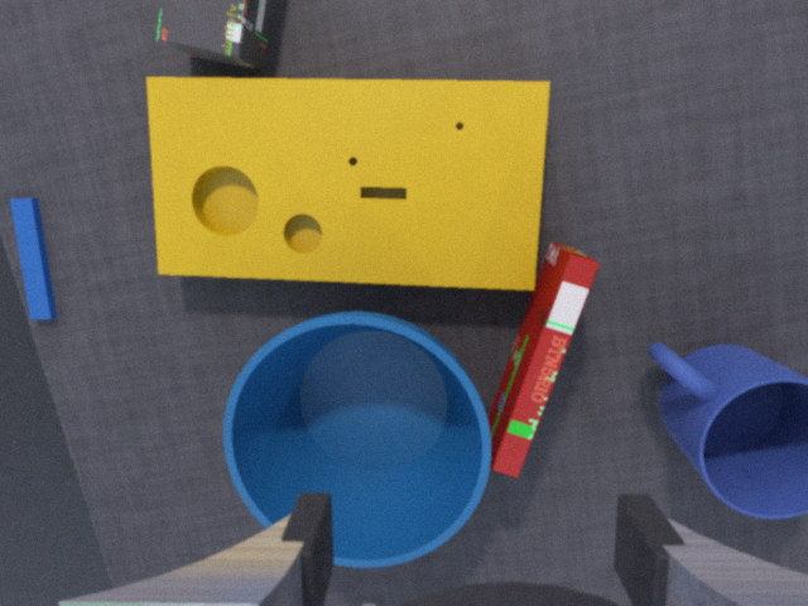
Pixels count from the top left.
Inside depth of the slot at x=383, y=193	0.011 m
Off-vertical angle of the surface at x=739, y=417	90 degrees
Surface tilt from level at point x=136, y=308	0 degrees
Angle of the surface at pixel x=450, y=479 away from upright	18 degrees
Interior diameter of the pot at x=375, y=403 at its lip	0.135 m
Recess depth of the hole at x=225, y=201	0.011 m
